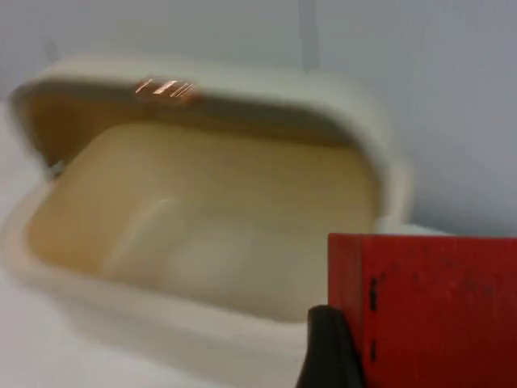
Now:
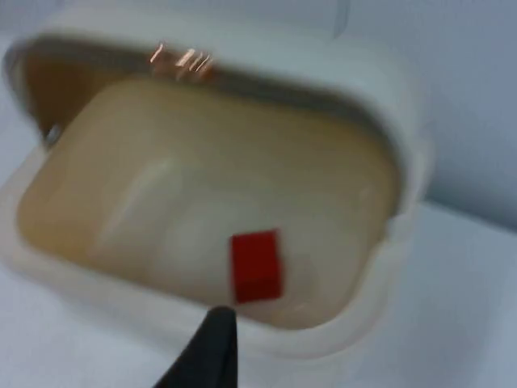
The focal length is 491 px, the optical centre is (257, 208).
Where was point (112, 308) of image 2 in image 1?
[119, 309]
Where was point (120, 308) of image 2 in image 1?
[127, 309]
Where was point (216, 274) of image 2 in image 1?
[222, 289]
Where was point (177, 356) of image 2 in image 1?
[183, 368]
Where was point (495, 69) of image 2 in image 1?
[487, 78]
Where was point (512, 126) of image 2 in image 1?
[508, 134]
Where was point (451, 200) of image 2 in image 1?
[455, 215]
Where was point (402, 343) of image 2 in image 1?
hidden
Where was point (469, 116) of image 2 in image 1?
[466, 127]
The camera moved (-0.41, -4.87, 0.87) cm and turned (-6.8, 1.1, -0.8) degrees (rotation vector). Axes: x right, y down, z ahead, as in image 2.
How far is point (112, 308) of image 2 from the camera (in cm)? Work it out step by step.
In image 1: (119, 309)
Lens distortion: small
With the camera's turn undone = (119, 309) rotated by (6.8, -1.1, 0.8) degrees = (110, 248)
Shift in y = 248 - 308 = -60 px
Pixels from centre = 248 - 208 = 40 px
Depth = (focal length · move down - pixels from centre · move ahead) / shift = (491 · (-4.87) - 40 · 0.87) / (-60) = (-2391.17 - 34.8) / (-60) = -2425.97 / (-60) = 40.4 cm
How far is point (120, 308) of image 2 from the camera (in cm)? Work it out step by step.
In image 1: (127, 309)
Lens distortion: small
With the camera's turn undone = (127, 309) rotated by (6.8, -1.1, 0.8) degrees = (118, 248)
Shift in y = 248 - 308 = -60 px
Pixels from centre = 248 - 208 = 40 px
Depth = (focal length · move down - pixels from centre · move ahead) / shift = (491 · (-4.87) - 40 · 0.87) / (-60) = (-2391.17 - 34.8) / (-60) = -2425.97 / (-60) = 40.4 cm
